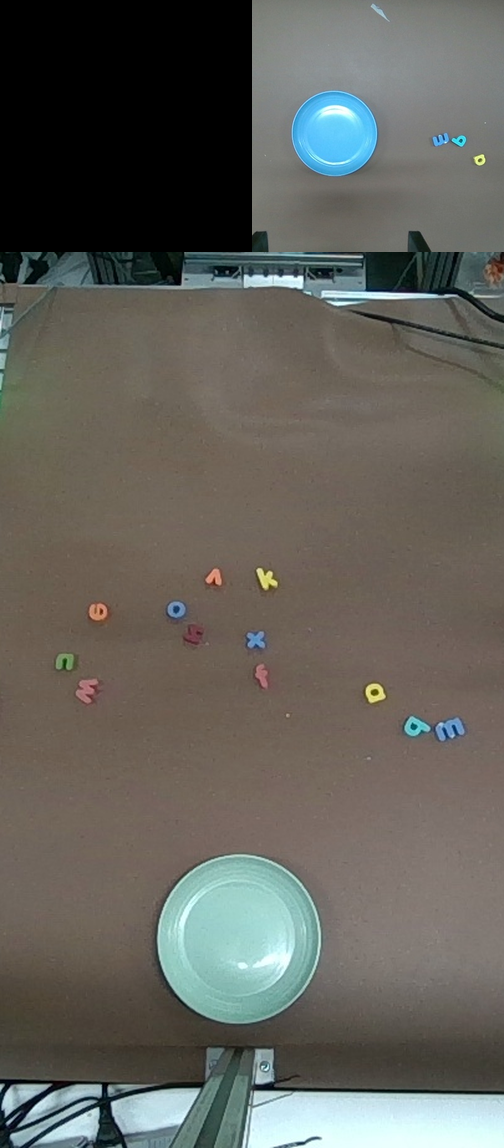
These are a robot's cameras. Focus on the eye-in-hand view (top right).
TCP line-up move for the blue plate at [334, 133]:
left 1in and up 2in
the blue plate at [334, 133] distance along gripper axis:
16in
